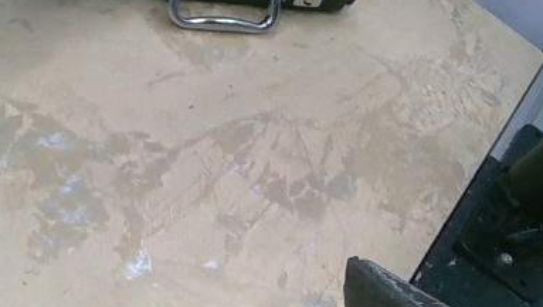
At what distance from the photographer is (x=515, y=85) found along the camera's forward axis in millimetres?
669

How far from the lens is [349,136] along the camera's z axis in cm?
51.1

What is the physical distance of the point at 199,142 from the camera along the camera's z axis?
440mm

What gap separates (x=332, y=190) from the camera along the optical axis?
467mm

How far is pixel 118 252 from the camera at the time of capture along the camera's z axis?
0.360 m

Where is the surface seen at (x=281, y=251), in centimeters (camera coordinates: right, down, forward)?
(0.5, 6.6, 41.2)

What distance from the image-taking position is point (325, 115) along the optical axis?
515 mm

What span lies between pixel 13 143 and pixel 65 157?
1.35 inches

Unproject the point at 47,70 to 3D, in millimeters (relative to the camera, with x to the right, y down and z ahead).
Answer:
(-161, -60, 422)

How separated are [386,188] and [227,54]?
0.556ft

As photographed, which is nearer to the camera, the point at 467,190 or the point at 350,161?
the point at 350,161

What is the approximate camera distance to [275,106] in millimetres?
497

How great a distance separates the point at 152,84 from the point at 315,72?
0.512 ft

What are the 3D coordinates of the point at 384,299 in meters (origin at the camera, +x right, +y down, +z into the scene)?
(0.022, 0.028, 0.121)

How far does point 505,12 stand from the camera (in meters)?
0.769

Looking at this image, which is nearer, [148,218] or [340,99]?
[148,218]

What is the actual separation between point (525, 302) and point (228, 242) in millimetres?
229

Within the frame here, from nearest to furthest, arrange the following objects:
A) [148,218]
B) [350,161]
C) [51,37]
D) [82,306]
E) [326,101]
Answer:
[82,306], [148,218], [51,37], [350,161], [326,101]

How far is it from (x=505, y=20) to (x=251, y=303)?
55.2 centimetres

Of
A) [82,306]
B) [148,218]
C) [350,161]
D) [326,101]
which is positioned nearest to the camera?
[82,306]

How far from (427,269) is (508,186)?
0.402ft

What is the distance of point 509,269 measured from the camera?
1.560ft
